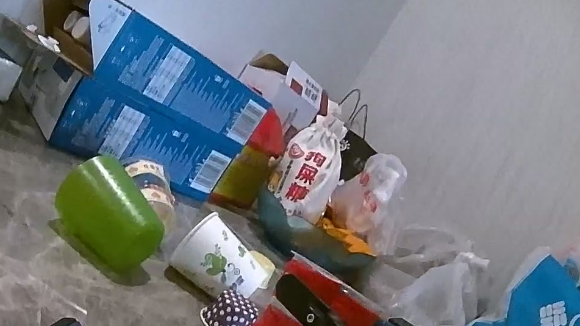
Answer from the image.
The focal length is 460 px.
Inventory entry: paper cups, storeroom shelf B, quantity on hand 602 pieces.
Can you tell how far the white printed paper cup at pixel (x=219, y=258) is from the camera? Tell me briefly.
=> 16.2 inches from the camera.
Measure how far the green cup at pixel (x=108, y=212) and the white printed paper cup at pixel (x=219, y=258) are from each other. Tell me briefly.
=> It's about 4.4 inches.
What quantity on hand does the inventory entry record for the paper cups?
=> The inventory entry records 602 pieces on hand.
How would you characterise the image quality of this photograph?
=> Somewhat soft and grainy.
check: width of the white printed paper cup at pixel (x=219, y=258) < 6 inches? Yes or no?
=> Yes
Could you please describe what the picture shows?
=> The picture shows a tilted view of a cluttered grey surface holding a green cup, a white cup with a leafy print, blue boxes, a bowl containing a white drawstring bag, and several plastic bags.
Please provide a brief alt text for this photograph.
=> Cups, boxes and bags are gathered on a grey surface beside a pale wall.
